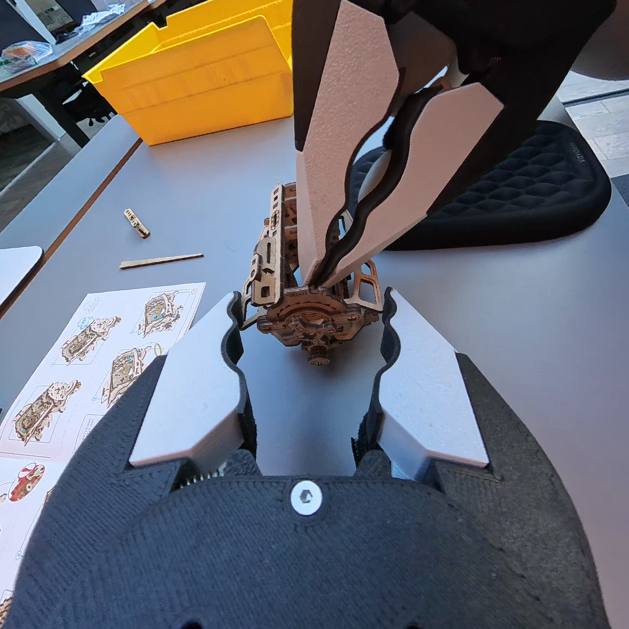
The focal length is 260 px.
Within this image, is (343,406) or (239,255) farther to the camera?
(239,255)

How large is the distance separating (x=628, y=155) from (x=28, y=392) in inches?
75.14

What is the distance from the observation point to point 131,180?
0.401 meters

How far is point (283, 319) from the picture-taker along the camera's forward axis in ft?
0.429

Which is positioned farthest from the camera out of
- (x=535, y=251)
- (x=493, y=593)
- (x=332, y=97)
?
(x=535, y=251)

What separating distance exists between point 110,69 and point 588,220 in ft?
1.789

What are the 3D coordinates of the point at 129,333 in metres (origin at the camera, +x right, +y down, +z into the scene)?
(-0.163, 0.017, 0.232)

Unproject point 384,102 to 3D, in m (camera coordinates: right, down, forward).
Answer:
(0.024, -0.072, 0.090)

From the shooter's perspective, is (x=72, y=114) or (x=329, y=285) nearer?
(x=329, y=285)

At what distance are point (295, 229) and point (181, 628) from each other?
147mm

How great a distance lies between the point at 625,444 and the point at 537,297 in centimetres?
8.2

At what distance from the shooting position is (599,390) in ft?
0.435

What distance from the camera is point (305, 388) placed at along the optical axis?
17.1 cm

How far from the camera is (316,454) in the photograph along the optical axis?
149 millimetres

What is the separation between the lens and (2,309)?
0.312m

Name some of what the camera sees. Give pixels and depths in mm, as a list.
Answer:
- instruction sheet (102,357): 224 mm
- black cushion (510,190): 186 mm
- wooden model (306,306): 125 mm
- grey desk (476,340): 159 mm
- yellow bin (204,85): 350 mm
- loose wooden strip (161,260): 274 mm

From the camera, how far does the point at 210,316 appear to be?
0.110 meters

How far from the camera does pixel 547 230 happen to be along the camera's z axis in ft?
0.575
